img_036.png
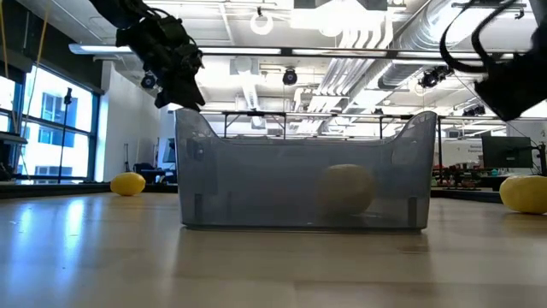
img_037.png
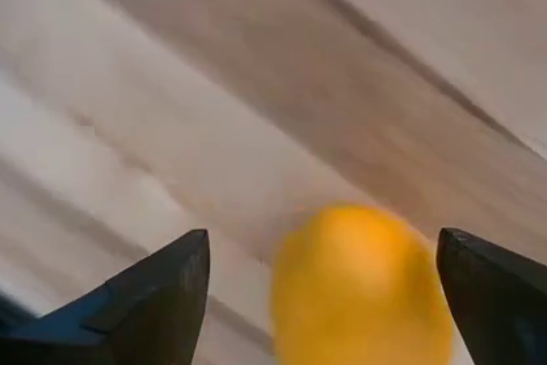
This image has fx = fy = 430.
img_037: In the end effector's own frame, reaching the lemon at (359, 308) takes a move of 1 centimeter to the right, 2 centimeters down and 0 centimeters forward.
